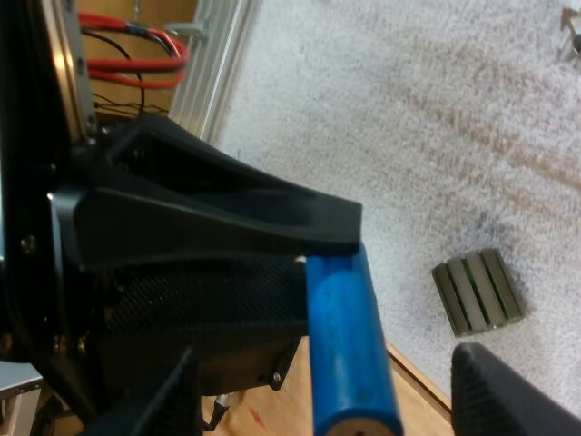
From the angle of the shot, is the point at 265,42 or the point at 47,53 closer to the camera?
the point at 47,53

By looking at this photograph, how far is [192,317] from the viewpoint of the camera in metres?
0.155

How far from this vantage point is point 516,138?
32.0 centimetres

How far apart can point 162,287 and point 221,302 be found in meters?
0.018

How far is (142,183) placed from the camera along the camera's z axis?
0.143 meters

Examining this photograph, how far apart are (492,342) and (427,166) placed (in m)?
0.118

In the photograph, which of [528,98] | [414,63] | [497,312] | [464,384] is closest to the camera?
[464,384]

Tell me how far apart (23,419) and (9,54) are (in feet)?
3.793

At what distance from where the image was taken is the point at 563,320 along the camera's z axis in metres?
0.298

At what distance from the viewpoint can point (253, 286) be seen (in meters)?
0.166

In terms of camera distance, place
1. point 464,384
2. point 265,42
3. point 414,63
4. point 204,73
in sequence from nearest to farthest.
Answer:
point 464,384 → point 414,63 → point 265,42 → point 204,73

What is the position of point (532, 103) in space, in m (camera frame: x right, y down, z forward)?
(0.132, -0.070, 0.314)

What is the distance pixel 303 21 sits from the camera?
46.4 cm

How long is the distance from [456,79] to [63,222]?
11.08 inches

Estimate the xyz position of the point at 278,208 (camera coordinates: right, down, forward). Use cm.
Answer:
(-0.5, -0.5, 15.8)

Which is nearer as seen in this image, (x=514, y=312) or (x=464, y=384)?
(x=464, y=384)

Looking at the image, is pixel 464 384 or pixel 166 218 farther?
pixel 166 218

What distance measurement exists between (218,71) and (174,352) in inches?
17.06

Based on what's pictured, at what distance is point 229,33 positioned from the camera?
53.0cm

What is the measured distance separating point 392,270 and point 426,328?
0.046 meters

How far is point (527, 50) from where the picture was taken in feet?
1.040

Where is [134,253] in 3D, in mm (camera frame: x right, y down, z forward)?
(-42, 7, 144)

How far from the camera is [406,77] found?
1.251ft
